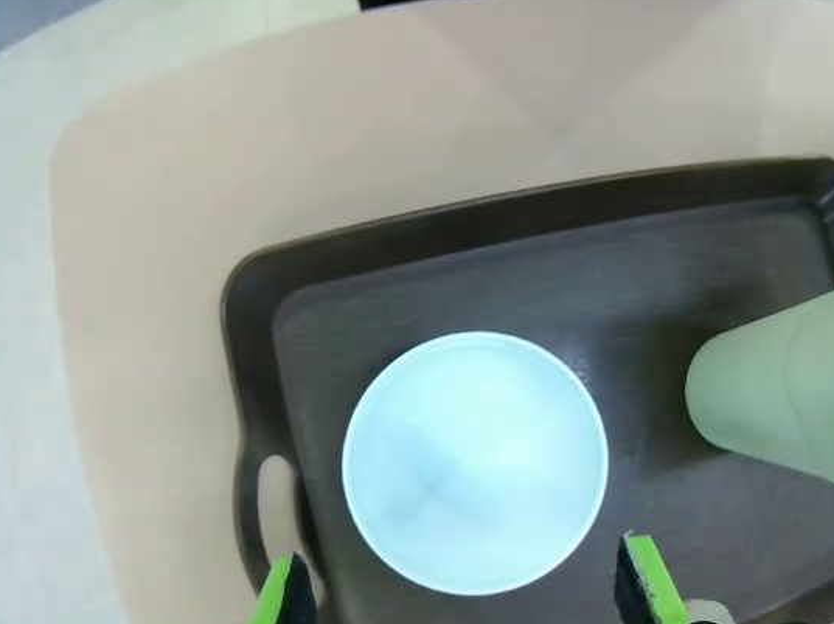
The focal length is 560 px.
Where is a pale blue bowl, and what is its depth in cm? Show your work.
Pixel: (474, 457)
Edge pixels: (475, 332), (475, 595)
Apparent size = 595 - 332 = 263 px
Physical size ≈ 12.2 cm
Depth = focal length * physical size / apparent size = 560 * 12.2 / 263 = 26.0 cm
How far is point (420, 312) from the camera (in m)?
0.28
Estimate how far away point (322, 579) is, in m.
0.28
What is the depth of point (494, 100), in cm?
30.4
